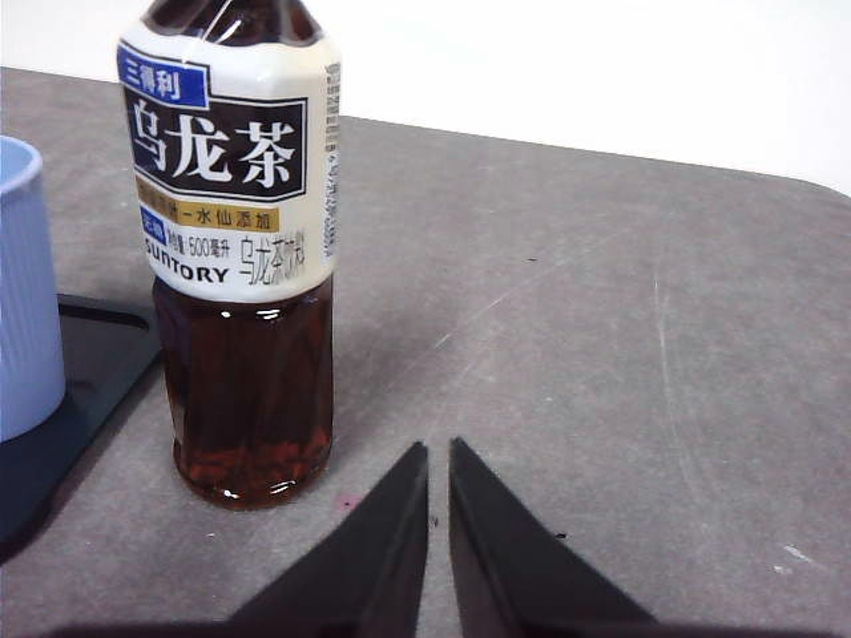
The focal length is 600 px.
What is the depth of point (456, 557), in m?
0.109
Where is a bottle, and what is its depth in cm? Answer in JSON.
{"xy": [232, 80], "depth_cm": 15.1}
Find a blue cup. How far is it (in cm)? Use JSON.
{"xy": [31, 342], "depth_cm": 23.5}
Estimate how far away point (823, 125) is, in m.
0.660
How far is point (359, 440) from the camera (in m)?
0.279
